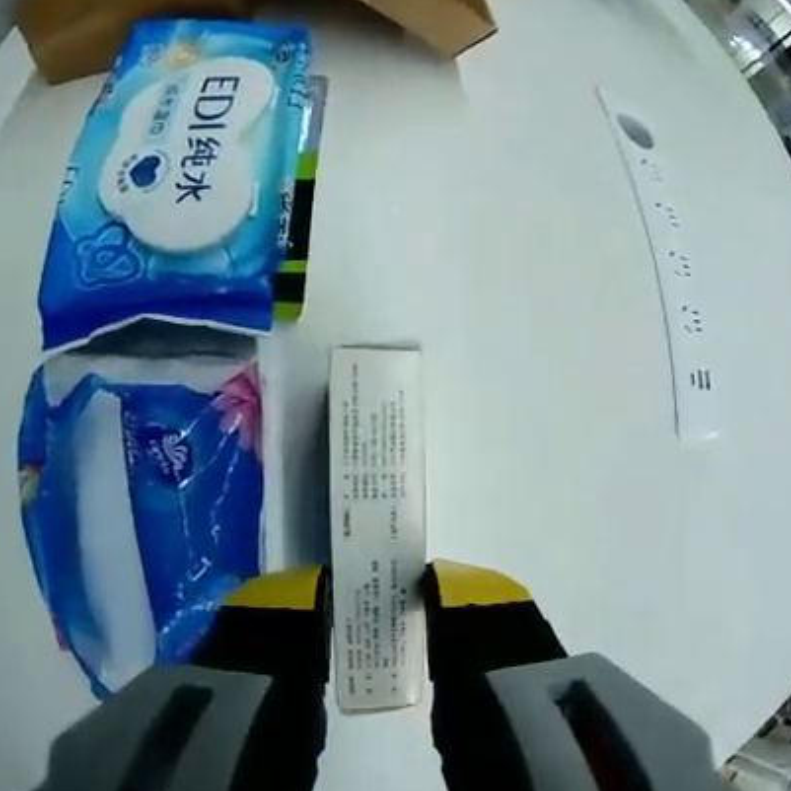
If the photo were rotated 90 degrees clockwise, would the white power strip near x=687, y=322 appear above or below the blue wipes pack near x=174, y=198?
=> below
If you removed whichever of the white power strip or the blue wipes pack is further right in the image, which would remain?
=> the blue wipes pack
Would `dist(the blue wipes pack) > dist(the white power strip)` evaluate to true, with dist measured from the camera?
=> no
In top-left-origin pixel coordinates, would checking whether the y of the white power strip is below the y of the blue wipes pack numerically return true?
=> no
